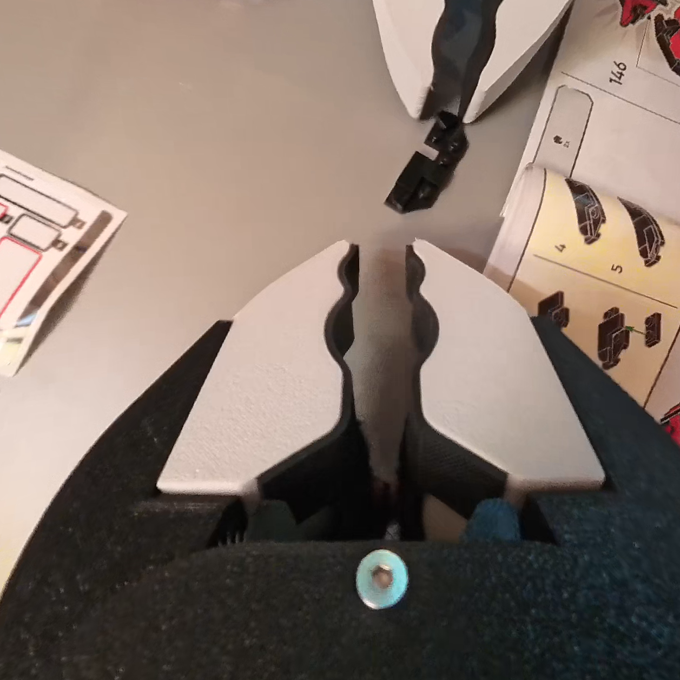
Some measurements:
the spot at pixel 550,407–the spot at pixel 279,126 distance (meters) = 0.15
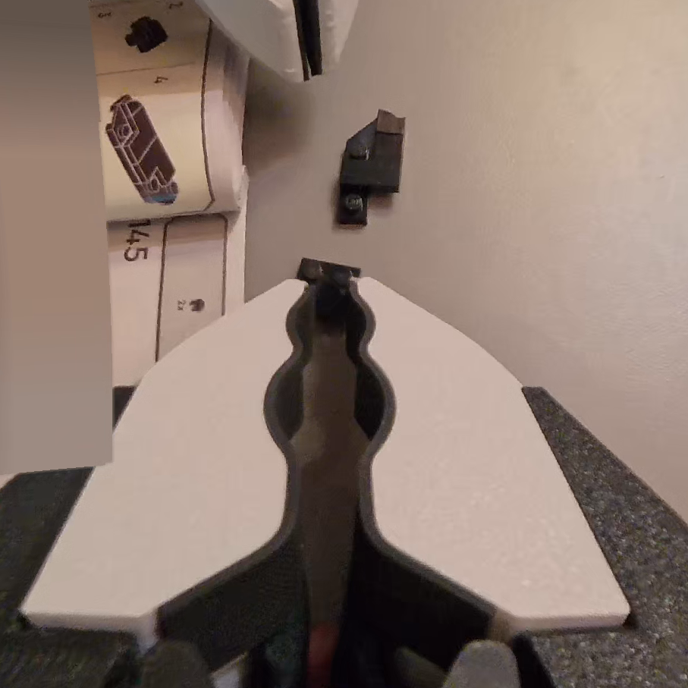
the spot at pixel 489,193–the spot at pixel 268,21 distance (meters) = 0.07
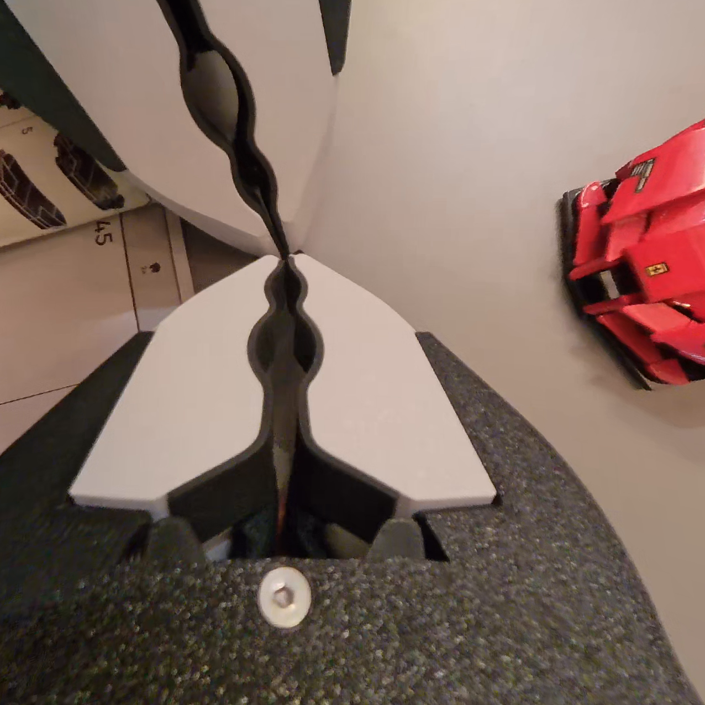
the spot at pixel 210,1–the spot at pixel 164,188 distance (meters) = 0.04
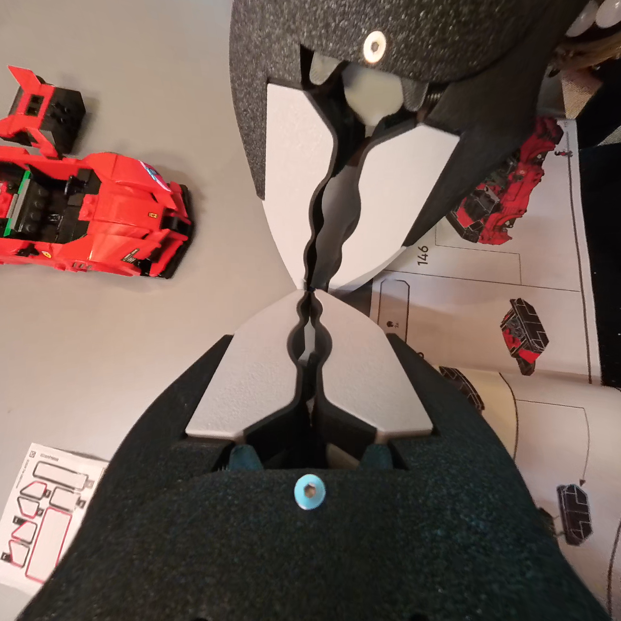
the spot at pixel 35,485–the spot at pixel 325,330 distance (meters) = 0.19
